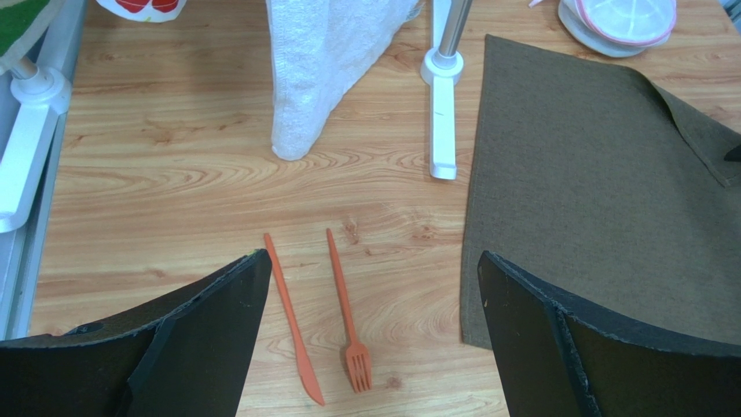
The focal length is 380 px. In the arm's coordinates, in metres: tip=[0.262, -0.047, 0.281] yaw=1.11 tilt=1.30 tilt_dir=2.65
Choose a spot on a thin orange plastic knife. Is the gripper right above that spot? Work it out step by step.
Thin orange plastic knife: pixel (307, 374)
Going straight down, the gripper lands at: (340, 334)
Offset right in the image ≈ -0.031 m
Offset up in the image ≈ -0.040 m
Image right, in the arm's axes = (cos(yaw), sin(yaw)) = (cos(1.11), sin(1.11)) = (0.445, 0.896)
Image up, in the arm's axes = (-sin(yaw), cos(yaw)) = (-0.896, 0.445)
Move = offset right · image right + offset up · image up = -0.031 · (0.445, 0.896) + (-0.040) · (-0.896, 0.445) = (0.022, -0.046) m
New position = tip + move = (0.262, -0.047) + (0.022, -0.046) = (0.284, -0.093) m
Distance to move = √(0.022² + (-0.046)²) = 0.051 m
Lined up (within 0.02 m)? 0.051 ≥ 0.02, so no
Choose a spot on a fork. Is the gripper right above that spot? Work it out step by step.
Fork: pixel (356, 354)
Going straight down, the gripper lands at: (340, 334)
Offset right in the image ≈ 0.017 m
Offset up in the image ≈ -0.021 m
Image right, in the arm's axes = (cos(yaw), sin(yaw)) = (cos(1.11), sin(1.11)) = (0.445, 0.896)
Image up, in the arm's axes = (-sin(yaw), cos(yaw)) = (-0.896, 0.445)
Move = offset right · image right + offset up · image up = 0.017 · (0.445, 0.896) + (-0.021) · (-0.896, 0.445) = (0.026, 0.006) m
New position = tip + move = (0.262, -0.047) + (0.026, 0.006) = (0.288, -0.041) m
Distance to move = √(0.026² + 0.006²) = 0.027 m
Lined up (within 0.02 m)? 0.027 ≥ 0.02, so no
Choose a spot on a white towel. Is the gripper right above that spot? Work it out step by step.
White towel: pixel (359, 21)
Going straight down, the gripper lands at: (340, 334)
Offset right in the image ≈ -0.003 m
Offset up in the image ≈ 0.300 m
Image right, in the arm's axes = (cos(yaw), sin(yaw)) = (cos(1.11), sin(1.11)) = (0.445, 0.896)
Image up, in the arm's axes = (-sin(yaw), cos(yaw)) = (-0.896, 0.445)
Move = offset right · image right + offset up · image up = -0.003 · (0.445, 0.896) + 0.300 · (-0.896, 0.445) = (-0.270, 0.131) m
New position = tip + move = (0.262, -0.047) + (-0.270, 0.131) = (-0.008, 0.084) m
Distance to move = √((-0.270)² + 0.131²) = 0.300 m
Lined up (within 0.02 m)? 0.300 ≥ 0.02, so no
